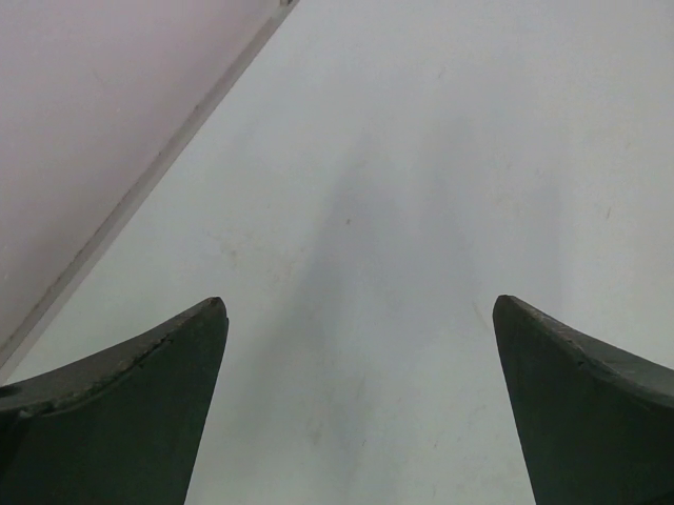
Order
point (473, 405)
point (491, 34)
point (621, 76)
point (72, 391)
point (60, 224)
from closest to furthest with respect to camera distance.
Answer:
point (72, 391), point (473, 405), point (60, 224), point (621, 76), point (491, 34)

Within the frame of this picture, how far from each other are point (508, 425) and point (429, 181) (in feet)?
0.533

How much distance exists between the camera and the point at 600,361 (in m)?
0.087

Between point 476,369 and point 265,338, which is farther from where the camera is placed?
point 265,338

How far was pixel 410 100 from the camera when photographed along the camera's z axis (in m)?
0.355

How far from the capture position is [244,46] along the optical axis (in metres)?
0.458

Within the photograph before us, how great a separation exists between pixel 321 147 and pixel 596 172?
192 millimetres

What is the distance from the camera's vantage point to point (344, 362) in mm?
237

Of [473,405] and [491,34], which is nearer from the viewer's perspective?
[473,405]

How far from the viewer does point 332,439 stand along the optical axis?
8.49 inches

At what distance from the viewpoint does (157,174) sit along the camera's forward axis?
34.8cm

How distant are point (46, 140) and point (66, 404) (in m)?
0.293

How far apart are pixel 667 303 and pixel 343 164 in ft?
0.709

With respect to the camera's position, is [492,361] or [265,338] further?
[265,338]

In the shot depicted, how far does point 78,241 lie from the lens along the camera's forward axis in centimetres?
32.7

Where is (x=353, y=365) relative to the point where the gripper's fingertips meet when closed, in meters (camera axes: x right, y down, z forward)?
(0.001, 0.041, 0.086)

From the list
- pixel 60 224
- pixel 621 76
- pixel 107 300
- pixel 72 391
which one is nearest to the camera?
pixel 72 391

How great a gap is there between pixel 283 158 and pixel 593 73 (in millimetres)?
259

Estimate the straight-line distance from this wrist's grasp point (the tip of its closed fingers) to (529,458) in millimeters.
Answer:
66

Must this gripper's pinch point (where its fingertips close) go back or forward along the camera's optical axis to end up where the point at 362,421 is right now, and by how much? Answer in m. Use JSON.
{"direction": "forward", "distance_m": 0.070}

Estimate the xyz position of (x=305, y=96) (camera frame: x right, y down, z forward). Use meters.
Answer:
(-0.025, -0.128, 0.373)

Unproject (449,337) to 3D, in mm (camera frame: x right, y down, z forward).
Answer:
(60, 45, 238)

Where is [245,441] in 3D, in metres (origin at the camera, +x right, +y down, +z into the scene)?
(-0.043, 0.091, 0.221)

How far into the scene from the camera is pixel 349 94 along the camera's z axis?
36.8cm

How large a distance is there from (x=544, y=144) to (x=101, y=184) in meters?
0.327

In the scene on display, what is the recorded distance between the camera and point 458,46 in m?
0.392

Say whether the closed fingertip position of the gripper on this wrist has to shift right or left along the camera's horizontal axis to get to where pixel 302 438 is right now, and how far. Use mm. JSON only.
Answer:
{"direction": "left", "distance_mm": 24}
